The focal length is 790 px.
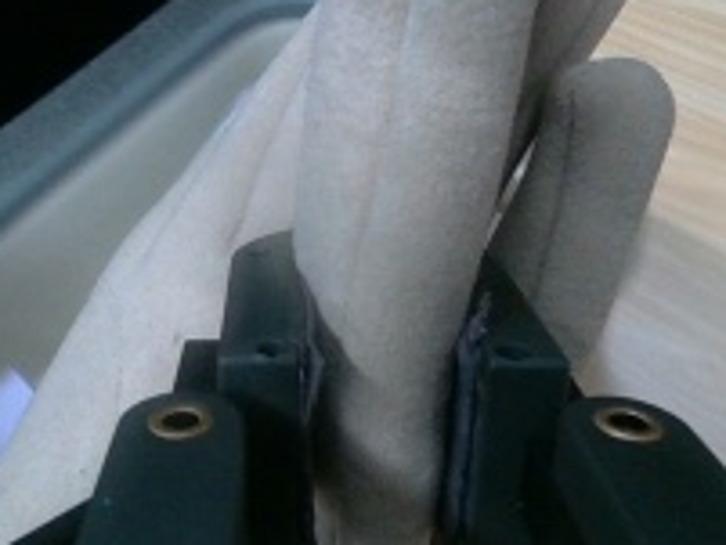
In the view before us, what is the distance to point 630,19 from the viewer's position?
39.4 cm

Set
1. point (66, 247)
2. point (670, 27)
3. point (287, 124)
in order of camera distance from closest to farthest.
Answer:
1. point (287, 124)
2. point (66, 247)
3. point (670, 27)

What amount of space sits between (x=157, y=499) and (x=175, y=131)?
0.29 m

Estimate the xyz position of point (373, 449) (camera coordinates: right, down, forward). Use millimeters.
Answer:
(1, 20, 90)

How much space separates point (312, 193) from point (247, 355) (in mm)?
23

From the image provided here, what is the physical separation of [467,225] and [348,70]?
21 mm

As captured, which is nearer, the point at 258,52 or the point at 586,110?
the point at 586,110

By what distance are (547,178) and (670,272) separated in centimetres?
23.7

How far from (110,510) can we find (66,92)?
139.0 cm

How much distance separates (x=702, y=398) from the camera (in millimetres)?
289

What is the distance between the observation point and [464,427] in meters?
0.08

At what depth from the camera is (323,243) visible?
9.0cm

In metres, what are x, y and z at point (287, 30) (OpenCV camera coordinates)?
(-0.033, -0.104, 0.334)

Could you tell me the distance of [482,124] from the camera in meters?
0.08

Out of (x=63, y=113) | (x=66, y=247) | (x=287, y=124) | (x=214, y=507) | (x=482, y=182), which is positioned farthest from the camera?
(x=63, y=113)

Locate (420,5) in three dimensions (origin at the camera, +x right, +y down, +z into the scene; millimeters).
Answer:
(6, -27, 81)

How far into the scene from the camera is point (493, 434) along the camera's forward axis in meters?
0.08

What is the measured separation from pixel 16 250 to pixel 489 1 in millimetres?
275

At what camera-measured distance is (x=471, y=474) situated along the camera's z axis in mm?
83

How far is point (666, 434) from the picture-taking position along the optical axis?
0.07 meters

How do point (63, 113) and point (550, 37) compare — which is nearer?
point (550, 37)

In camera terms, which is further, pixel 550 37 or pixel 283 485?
pixel 550 37

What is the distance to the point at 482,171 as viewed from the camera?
85 mm
